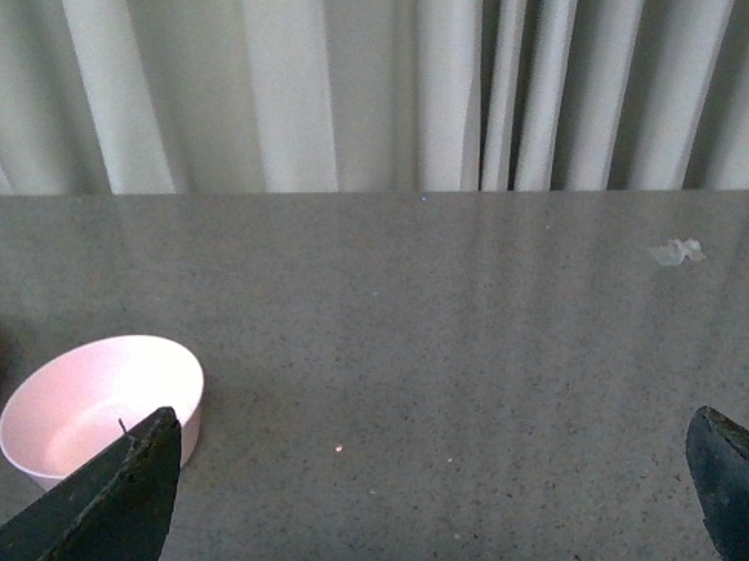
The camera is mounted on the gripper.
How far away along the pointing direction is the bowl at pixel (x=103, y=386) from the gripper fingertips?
24.7 centimetres
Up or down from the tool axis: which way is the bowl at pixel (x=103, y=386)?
Down
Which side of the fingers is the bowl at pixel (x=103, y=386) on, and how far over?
Left 19.8 centimetres
